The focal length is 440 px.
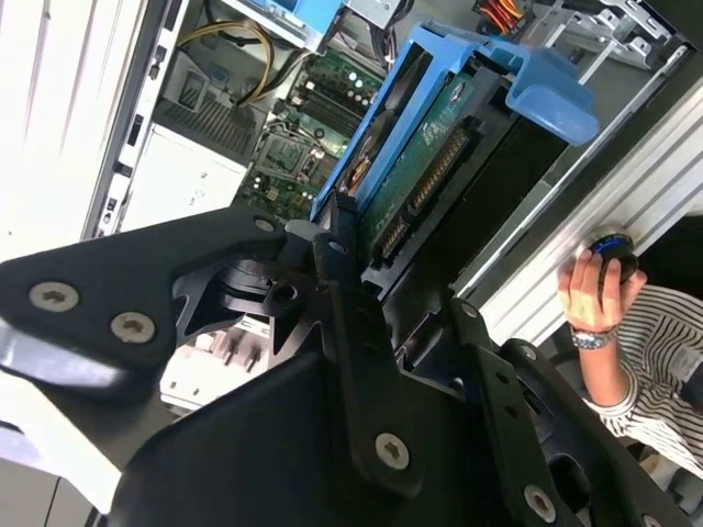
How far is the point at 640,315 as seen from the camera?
2.906 feet

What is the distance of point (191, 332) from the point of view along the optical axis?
10.1cm

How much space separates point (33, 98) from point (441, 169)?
0.532m

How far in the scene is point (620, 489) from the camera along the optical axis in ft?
0.272

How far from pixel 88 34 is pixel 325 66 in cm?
24.2

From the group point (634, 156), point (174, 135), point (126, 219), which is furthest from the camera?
point (634, 156)

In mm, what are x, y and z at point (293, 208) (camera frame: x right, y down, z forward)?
(-68, -66, 536)

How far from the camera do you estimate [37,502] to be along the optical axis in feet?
3.900

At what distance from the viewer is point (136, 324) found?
0.226ft

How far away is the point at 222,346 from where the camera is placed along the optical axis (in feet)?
2.209

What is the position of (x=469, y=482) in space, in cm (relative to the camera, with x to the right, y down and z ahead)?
(2.0, 3.7, 7.3)

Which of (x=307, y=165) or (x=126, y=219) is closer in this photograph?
(x=126, y=219)

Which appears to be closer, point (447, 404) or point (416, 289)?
point (447, 404)

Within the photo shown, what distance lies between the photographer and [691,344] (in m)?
0.807

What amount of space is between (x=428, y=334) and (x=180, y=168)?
29.8 centimetres

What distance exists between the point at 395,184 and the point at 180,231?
0.068 metres

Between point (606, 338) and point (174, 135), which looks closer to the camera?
point (174, 135)

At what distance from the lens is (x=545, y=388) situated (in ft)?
0.356

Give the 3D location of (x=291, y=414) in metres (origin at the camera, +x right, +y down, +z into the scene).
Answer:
(-0.009, 0.025, 0.070)

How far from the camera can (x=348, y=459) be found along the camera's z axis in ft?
0.201

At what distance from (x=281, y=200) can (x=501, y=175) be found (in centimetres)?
43.6

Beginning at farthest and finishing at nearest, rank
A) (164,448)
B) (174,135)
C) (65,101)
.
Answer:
1. (65,101)
2. (174,135)
3. (164,448)

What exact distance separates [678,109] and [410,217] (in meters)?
0.557
